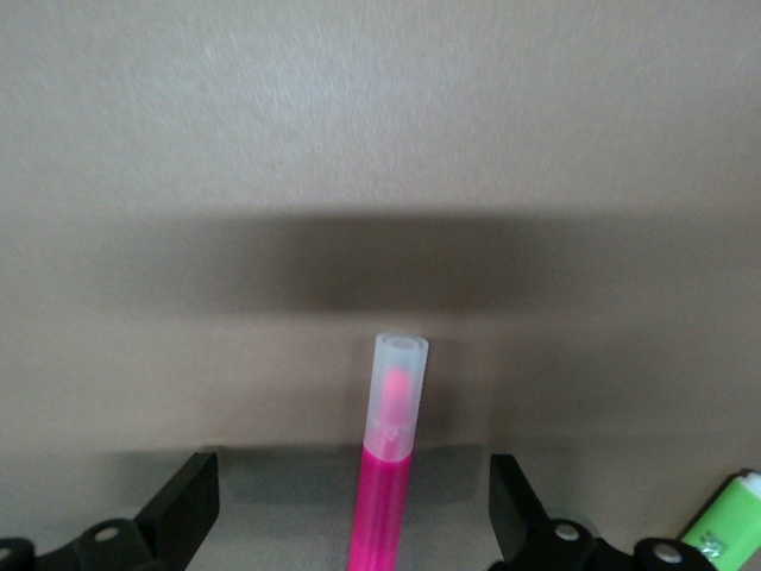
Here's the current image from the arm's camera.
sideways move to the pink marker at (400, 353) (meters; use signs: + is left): -0.015
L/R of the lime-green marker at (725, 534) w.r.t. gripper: right
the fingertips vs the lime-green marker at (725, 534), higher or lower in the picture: higher
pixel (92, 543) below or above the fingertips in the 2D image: below
